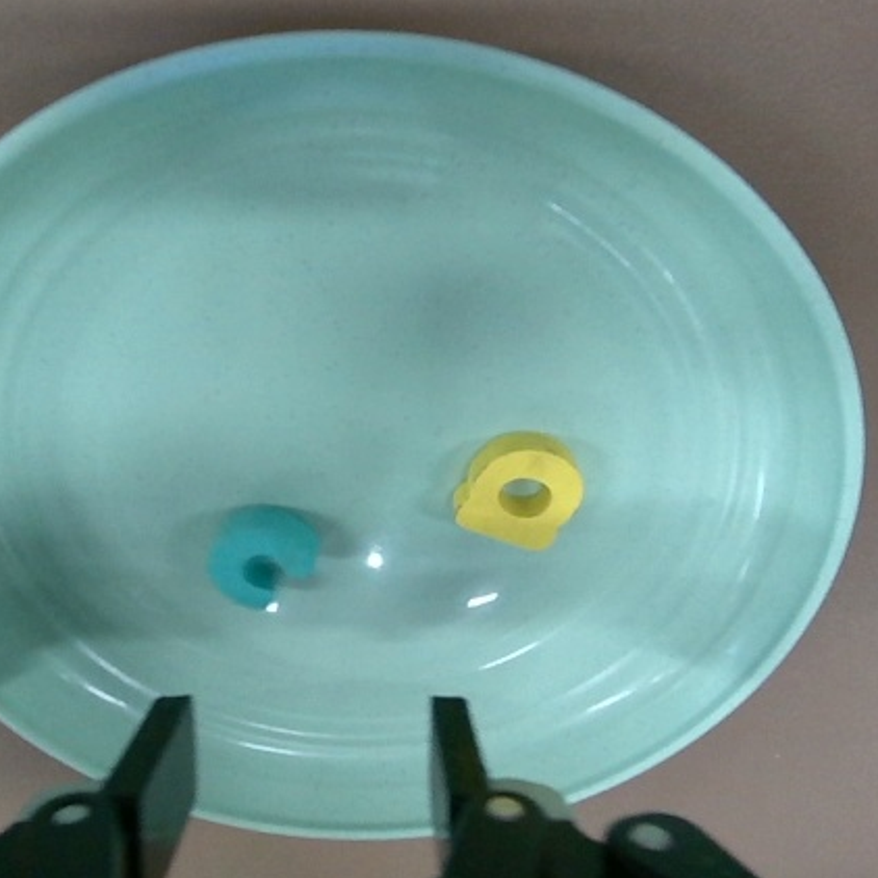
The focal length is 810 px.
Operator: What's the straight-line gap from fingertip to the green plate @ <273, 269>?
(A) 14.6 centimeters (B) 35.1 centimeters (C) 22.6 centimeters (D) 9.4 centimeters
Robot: (D) 9.4 centimeters
